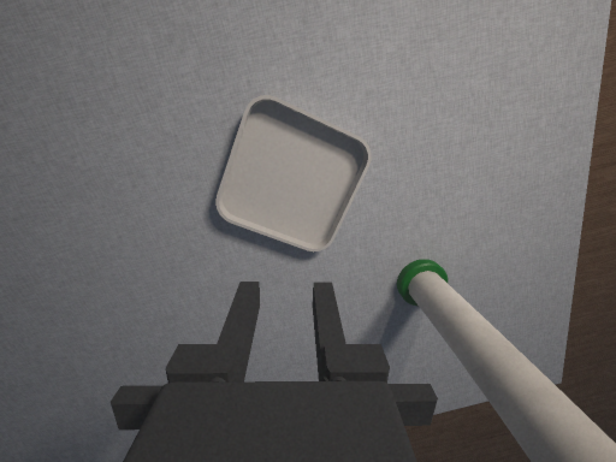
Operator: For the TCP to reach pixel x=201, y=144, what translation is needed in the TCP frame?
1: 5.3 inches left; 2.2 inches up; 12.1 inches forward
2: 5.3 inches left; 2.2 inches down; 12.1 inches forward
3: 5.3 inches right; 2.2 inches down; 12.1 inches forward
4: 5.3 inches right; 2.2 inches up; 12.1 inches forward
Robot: 1
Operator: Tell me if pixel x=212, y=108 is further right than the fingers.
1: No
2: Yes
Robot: 1
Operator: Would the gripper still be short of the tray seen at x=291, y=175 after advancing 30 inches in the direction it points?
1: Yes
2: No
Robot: 2
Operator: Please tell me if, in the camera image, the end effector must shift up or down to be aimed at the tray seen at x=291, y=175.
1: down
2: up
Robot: 2
